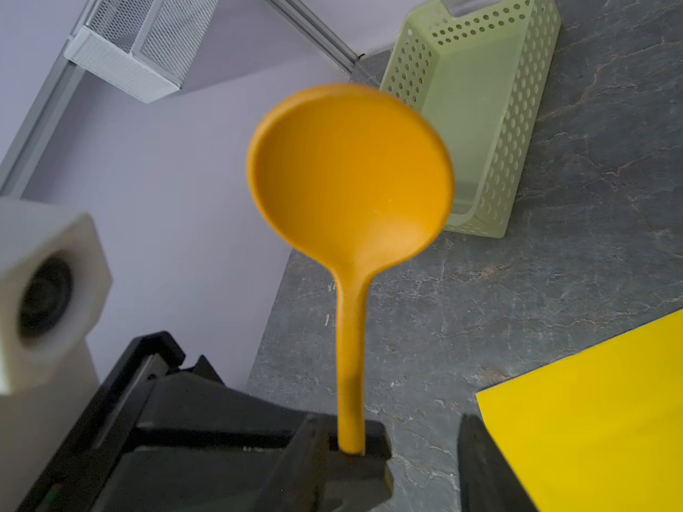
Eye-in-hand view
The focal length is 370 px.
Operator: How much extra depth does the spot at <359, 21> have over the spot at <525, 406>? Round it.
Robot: roughly 35 centimetres
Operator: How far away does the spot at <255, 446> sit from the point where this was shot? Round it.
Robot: roughly 13 centimetres
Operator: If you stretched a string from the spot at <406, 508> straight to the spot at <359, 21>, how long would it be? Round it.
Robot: roughly 72 centimetres
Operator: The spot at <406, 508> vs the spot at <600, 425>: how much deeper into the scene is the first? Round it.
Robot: roughly 12 centimetres
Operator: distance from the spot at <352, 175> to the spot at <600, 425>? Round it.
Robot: roughly 32 centimetres
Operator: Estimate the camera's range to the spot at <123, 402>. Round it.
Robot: roughly 15 centimetres
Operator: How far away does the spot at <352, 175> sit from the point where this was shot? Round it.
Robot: roughly 8 centimetres
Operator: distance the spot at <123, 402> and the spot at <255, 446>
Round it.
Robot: roughly 5 centimetres
